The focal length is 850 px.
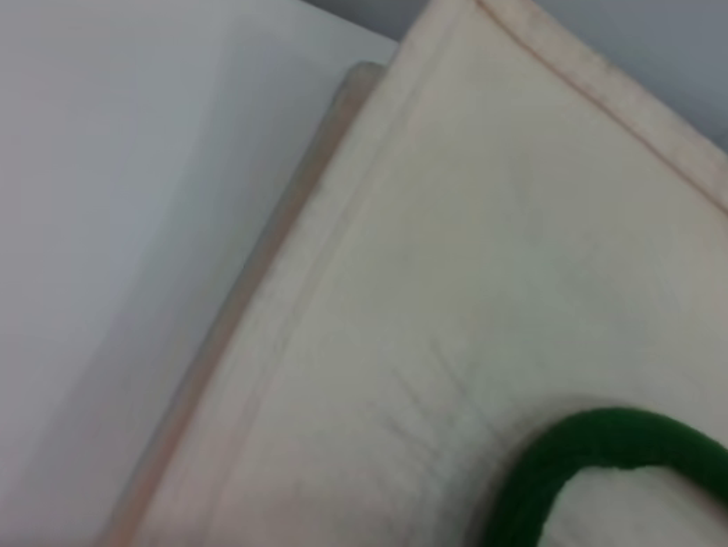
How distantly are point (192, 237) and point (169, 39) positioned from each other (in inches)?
3.02

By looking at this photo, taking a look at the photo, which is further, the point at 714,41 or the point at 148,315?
the point at 714,41

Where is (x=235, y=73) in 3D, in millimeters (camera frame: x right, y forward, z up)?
(-47, 316, 74)

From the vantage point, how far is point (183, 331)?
265 mm

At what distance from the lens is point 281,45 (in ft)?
1.10

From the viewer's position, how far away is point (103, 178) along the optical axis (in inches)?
10.67

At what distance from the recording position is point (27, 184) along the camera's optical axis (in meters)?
0.26

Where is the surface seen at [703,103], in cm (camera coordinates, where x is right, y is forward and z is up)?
(17.9, 45.4, 9.0)

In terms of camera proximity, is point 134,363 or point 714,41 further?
point 714,41

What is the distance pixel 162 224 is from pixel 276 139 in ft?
0.20

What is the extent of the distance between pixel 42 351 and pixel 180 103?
0.10 meters

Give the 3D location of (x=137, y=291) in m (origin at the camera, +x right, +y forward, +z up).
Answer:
(-0.070, 0.262, -0.006)

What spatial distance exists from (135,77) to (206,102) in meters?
0.03

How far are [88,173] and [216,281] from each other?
0.05m

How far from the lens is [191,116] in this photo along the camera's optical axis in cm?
29.8

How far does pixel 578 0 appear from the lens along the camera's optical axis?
0.38 m

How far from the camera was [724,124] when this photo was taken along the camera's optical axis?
471mm

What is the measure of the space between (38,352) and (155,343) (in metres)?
0.03

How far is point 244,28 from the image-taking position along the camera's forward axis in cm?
32.7

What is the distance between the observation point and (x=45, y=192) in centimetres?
26.0
